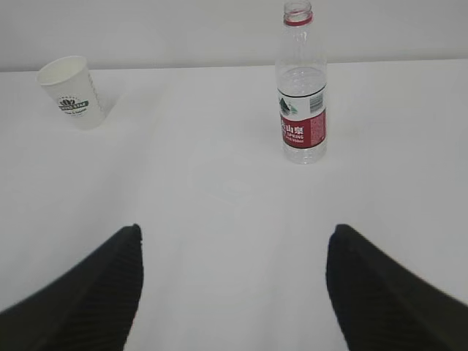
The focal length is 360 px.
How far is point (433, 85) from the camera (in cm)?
60.1
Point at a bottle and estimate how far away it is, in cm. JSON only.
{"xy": [301, 61], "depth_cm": 41.6}
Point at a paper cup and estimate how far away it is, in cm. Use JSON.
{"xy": [63, 78], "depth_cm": 64.0}
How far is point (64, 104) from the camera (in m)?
0.62
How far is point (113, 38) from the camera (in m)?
0.77
